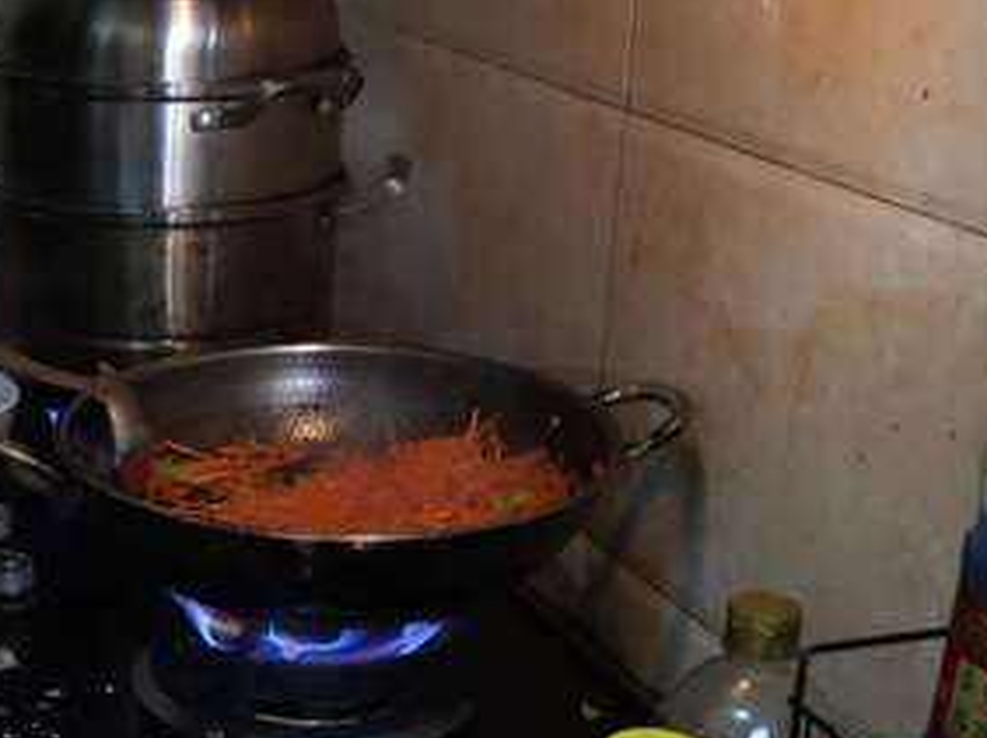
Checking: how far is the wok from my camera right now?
It's about 1.63 meters away.
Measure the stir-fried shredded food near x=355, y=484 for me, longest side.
Best guess, 0.24 meters.
